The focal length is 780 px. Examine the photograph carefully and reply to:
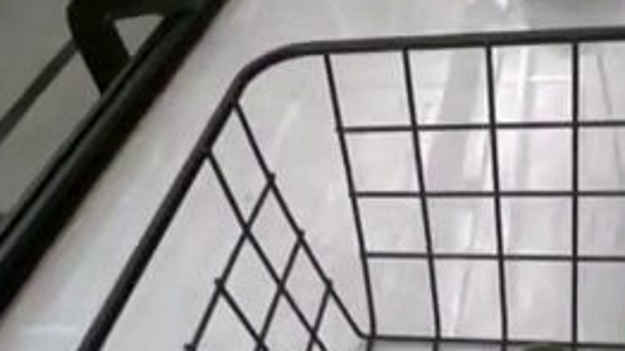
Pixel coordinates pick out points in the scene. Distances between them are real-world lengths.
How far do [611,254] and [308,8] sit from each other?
320mm

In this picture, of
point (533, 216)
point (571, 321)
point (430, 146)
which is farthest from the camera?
point (430, 146)

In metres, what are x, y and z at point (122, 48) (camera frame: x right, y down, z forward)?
(-0.135, -0.090, 0.598)

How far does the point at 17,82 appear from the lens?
8.137 ft

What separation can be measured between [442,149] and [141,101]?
0.691 feet

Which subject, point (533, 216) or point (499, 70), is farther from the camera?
point (499, 70)

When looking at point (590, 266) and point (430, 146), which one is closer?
point (590, 266)

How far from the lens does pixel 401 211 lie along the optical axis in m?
0.39

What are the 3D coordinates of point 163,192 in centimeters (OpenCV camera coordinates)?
(-8.1, 1.1, 44.9)

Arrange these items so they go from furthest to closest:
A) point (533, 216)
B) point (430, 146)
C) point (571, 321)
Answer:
point (430, 146)
point (533, 216)
point (571, 321)

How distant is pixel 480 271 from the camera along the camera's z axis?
34.2cm

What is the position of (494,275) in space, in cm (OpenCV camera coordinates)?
(8.2, 4.5, 33.8)

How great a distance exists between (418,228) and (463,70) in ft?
0.45

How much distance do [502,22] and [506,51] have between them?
1.44 inches

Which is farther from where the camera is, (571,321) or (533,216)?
(533,216)

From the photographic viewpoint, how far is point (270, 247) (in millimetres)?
390

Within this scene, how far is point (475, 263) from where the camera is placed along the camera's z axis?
0.34 m

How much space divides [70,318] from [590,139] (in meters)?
0.28

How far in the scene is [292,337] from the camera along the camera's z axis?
340 millimetres

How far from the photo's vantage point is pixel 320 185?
41.8 cm

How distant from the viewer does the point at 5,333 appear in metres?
0.39

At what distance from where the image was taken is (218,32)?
58.2cm

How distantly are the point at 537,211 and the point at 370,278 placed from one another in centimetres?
8.7
